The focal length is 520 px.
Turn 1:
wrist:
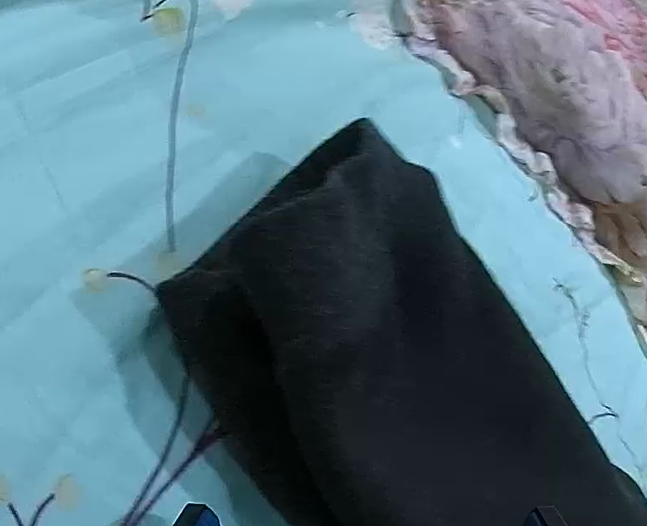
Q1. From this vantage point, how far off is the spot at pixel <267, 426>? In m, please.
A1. 0.144 metres.

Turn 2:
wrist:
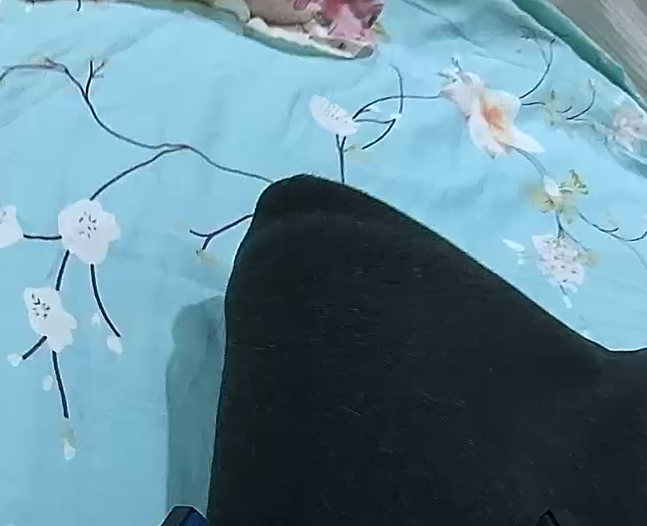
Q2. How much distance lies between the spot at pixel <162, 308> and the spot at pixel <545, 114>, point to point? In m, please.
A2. 0.428 metres.

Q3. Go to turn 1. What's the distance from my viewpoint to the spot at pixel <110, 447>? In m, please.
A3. 0.119 metres.

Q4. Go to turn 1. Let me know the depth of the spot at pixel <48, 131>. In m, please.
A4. 0.150 metres.

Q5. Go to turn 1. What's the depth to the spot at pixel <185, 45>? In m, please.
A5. 0.202 metres.

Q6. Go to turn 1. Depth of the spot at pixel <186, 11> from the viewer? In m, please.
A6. 0.202 metres.

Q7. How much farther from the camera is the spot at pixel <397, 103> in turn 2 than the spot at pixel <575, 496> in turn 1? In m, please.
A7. 0.153 metres.

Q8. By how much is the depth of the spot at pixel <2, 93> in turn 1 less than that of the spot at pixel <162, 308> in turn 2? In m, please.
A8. 0.040 metres.

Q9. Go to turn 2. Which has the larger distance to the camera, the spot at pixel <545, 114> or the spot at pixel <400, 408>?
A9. The spot at pixel <545, 114>.

